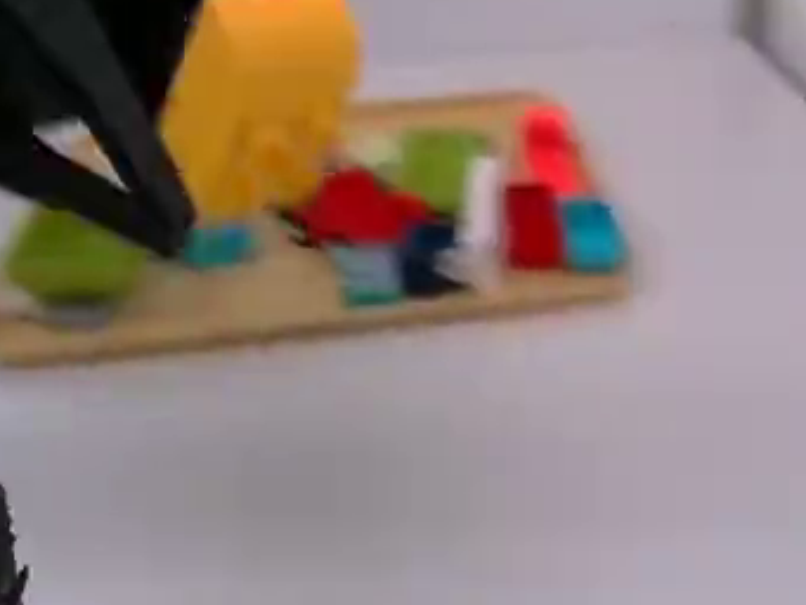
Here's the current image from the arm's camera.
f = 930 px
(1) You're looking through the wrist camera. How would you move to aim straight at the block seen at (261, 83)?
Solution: Go 39 mm to the left and 10 mm up.
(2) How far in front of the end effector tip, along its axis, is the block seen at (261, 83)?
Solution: Estimated 105 mm.
